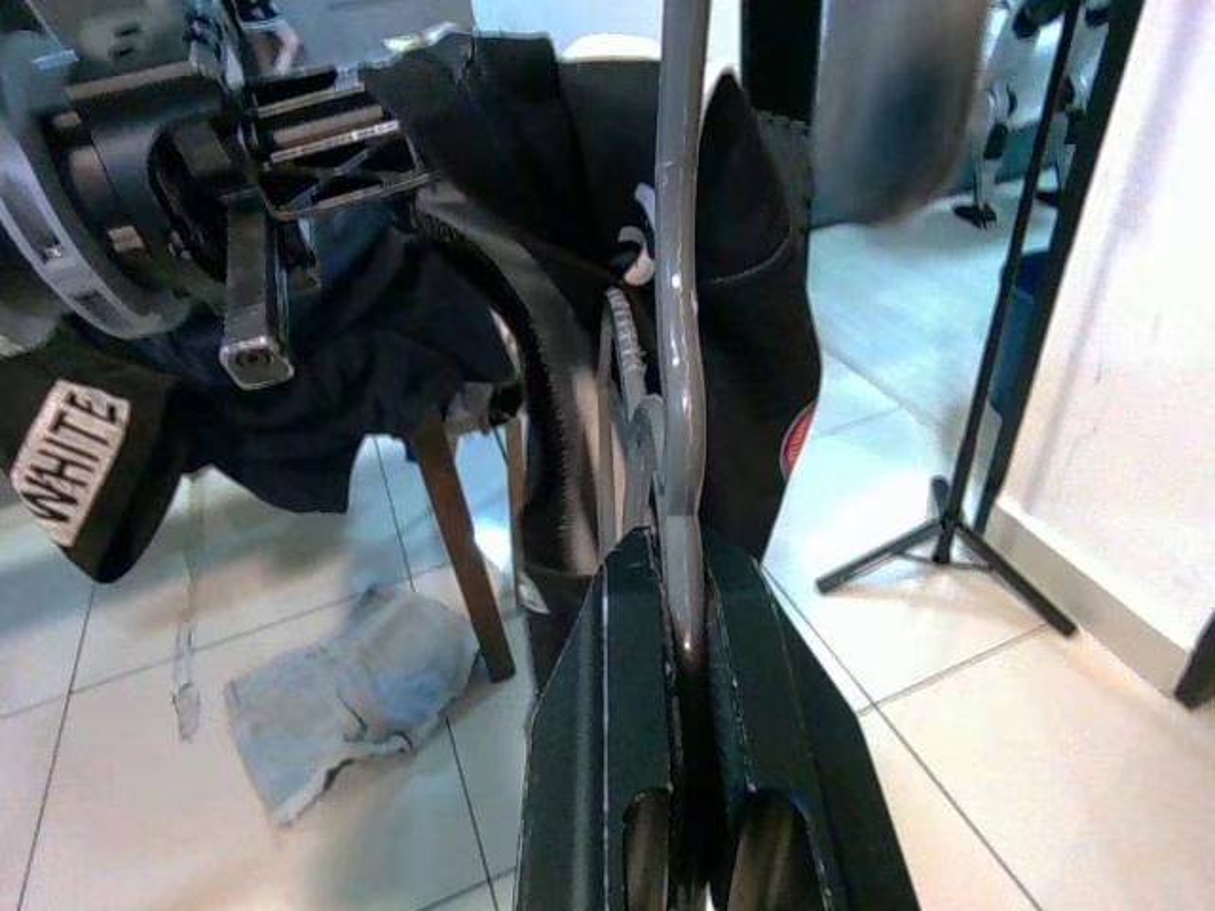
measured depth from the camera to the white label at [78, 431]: 60.3 centimetres
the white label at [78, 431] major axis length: 11.5 centimetres
